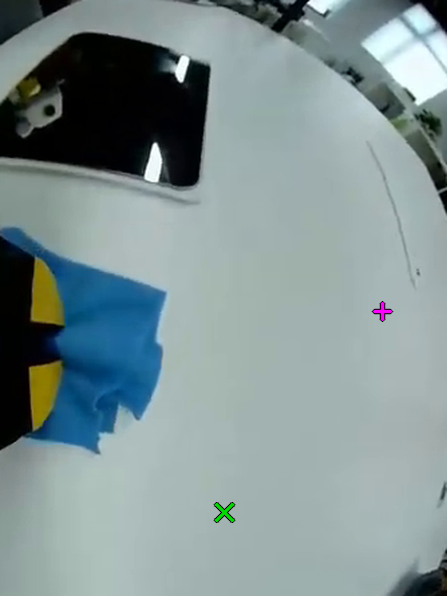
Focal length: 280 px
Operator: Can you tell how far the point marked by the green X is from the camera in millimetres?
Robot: 132 mm.
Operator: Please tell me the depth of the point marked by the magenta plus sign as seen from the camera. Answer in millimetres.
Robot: 267 mm.
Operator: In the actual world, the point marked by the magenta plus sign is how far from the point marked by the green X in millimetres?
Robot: 243 mm.
